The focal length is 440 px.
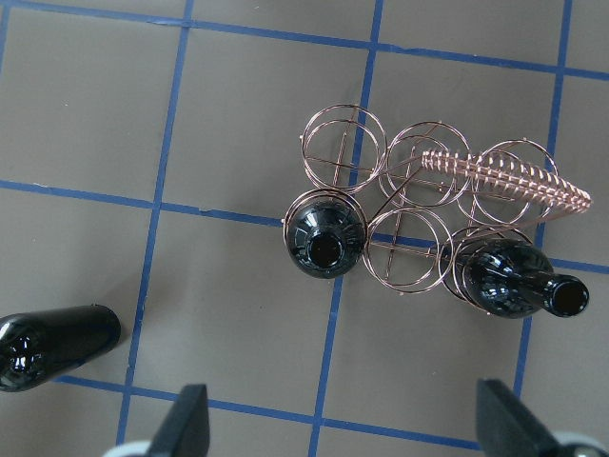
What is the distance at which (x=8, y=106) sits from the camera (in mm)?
579

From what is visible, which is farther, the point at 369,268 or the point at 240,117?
the point at 240,117

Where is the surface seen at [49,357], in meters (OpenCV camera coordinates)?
(-0.243, 0.122, 0.416)

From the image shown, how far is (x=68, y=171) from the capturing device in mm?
575

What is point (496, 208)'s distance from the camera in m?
0.554

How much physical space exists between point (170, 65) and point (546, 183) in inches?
19.27

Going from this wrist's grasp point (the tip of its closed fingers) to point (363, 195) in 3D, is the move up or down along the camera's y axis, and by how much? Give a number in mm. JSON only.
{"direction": "up", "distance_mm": 99}

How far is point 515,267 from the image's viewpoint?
37.5 cm

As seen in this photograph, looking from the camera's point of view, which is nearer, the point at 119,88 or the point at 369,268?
the point at 369,268

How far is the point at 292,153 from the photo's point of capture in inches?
22.21

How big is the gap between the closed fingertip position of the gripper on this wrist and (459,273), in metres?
0.319

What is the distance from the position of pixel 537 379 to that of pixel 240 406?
0.372 metres

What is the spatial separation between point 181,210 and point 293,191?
5.76 inches

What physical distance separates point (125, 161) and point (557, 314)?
0.508 meters

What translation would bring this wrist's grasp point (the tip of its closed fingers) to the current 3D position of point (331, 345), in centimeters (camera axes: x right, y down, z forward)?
(2.0, 8.9, 39.7)

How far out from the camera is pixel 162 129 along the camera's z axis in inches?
22.46

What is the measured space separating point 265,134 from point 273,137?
0.010 metres

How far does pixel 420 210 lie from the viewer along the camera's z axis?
0.546m

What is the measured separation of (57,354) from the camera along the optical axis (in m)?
0.427

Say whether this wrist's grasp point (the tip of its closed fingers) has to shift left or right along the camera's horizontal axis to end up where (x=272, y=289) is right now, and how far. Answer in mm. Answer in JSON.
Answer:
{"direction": "left", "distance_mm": 55}

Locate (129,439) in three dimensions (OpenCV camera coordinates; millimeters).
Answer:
(-226, 270, 566)

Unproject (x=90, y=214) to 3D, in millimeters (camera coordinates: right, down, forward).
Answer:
(-279, -18, 573)

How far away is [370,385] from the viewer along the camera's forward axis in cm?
55.5

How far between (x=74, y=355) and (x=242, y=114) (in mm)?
337
